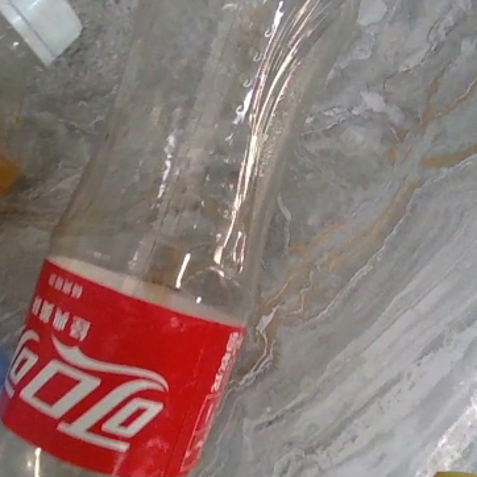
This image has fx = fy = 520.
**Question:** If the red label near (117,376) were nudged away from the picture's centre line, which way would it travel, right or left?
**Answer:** left

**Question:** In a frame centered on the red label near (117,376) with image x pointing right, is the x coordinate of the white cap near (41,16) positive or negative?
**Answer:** negative

